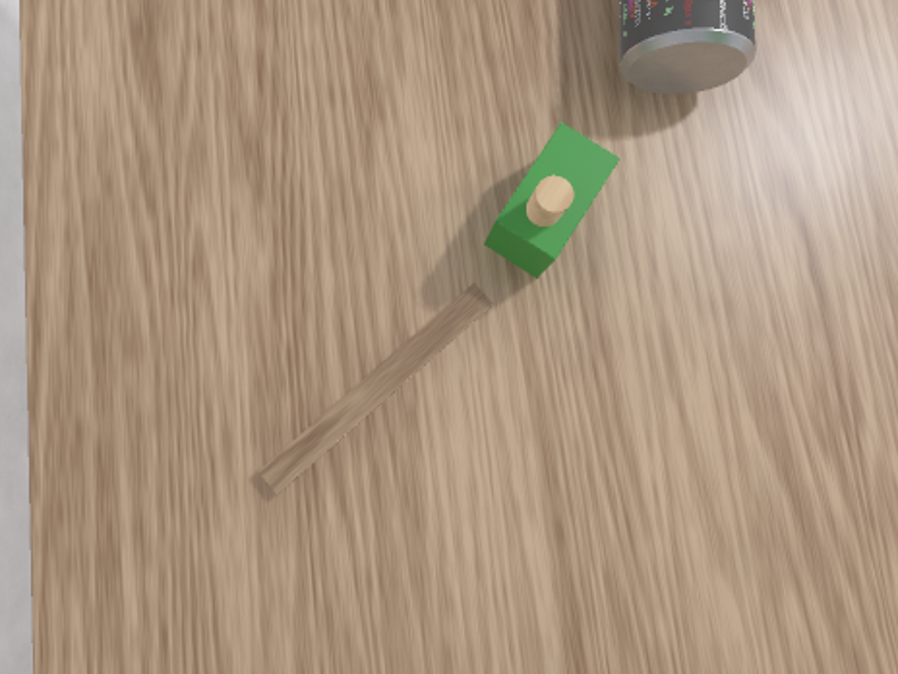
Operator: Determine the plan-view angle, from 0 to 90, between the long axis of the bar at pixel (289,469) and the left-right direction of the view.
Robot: 42°.
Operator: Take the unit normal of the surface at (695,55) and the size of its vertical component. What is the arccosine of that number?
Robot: 90°.
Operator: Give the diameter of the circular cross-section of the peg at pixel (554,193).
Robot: 1.7 centimeters.
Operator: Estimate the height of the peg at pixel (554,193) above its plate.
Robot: 2.5 centimeters.
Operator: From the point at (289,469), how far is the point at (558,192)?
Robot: 18.6 centimeters.
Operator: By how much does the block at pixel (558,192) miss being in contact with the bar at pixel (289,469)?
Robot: 2.2 centimeters.
